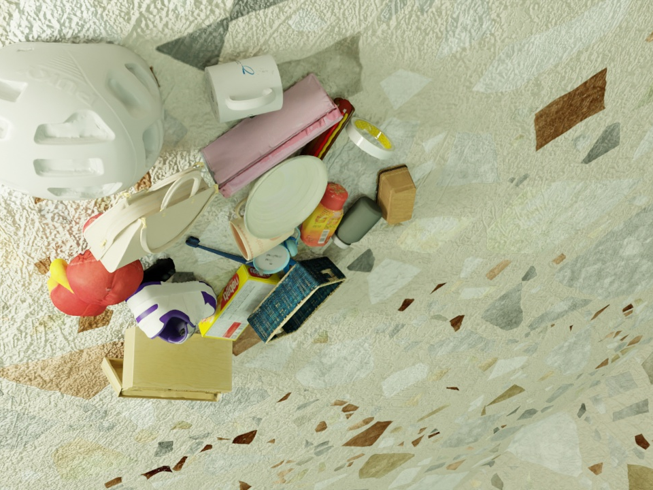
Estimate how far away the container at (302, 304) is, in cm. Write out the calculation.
Opposite edges: (331, 260), (258, 336)
Actual size ≈ 22.4 cm
Size in pixels = √((331 - 258)² + (336 - 260)²) = 105 px
Focal length ≈ 620 px
Distance = focal length · actual size / size in pixels = 620 · 22.4 / 105 = 132.3 cm
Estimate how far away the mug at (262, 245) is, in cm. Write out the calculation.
Opposite edges: (237, 204), (293, 235)
Actual size ≈ 11.9 cm
Size in pixels = √((293 - 237)² + (235 - 204)²) = 64 px
Distance = focal length · actual size / size in pixels = 620 · 11.9 / 64 = 115.3 cm
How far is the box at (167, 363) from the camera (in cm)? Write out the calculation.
Opposite edges: (102, 360), (231, 367)
Actual size ≈ 28.2 cm
Size in pixels = √((231 - 102)² + (367 - 360)²) = 129 px
Distance = focal length · actual size / size in pixels = 620 · 28.2 / 129 = 135.5 cm
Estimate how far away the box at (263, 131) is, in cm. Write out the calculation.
Opposite edges: (211, 176), (329, 96)
Actual size ≈ 23.0 cm
Size in pixels = √((329 - 211)² + (176 - 96)²) = 143 px
Distance = focal length · actual size / size in pixels = 620 · 23.0 / 143 = 99.7 cm
